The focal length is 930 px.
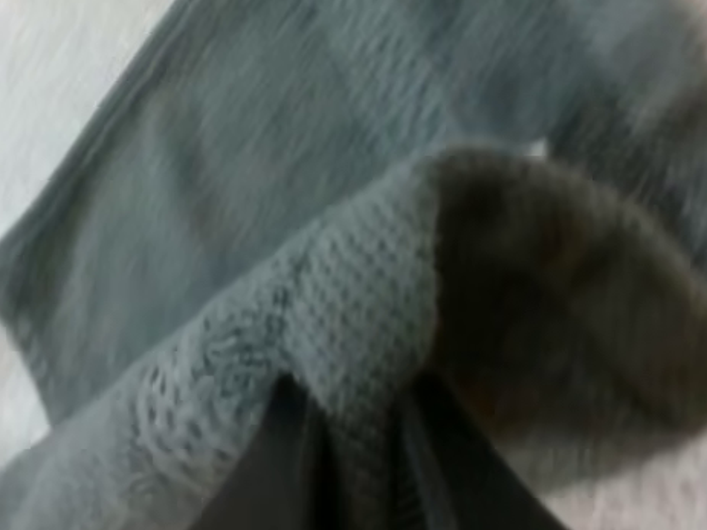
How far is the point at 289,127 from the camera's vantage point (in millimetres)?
258

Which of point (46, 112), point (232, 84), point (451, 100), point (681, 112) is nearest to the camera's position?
point (681, 112)

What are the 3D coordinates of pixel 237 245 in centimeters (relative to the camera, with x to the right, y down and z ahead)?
(-3.5, -0.6, 27.9)

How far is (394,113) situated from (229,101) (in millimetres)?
68

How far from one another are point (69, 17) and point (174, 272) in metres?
0.101

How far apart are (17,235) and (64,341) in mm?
51

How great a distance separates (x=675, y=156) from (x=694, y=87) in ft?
0.040

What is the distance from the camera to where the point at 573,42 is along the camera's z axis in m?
0.177

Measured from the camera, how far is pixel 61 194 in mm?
352

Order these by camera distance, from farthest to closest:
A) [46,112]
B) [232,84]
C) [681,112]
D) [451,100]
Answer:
[46,112]
[232,84]
[451,100]
[681,112]

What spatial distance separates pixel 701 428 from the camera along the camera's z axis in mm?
173

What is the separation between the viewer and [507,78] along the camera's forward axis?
19.0cm

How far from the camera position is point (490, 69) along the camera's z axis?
0.193m

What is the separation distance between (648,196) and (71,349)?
259 mm

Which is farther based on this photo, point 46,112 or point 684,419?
point 46,112

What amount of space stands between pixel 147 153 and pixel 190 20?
55mm

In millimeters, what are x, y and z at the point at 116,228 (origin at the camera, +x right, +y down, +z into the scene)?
(-85, -13, 332)

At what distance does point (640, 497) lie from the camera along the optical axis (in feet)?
0.597

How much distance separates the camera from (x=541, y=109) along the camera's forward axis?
185mm

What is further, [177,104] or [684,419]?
[177,104]

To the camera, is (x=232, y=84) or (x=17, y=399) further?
(x=17, y=399)

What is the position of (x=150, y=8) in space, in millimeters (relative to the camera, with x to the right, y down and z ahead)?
(-63, -80, 286)

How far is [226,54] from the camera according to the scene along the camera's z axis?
0.881 ft
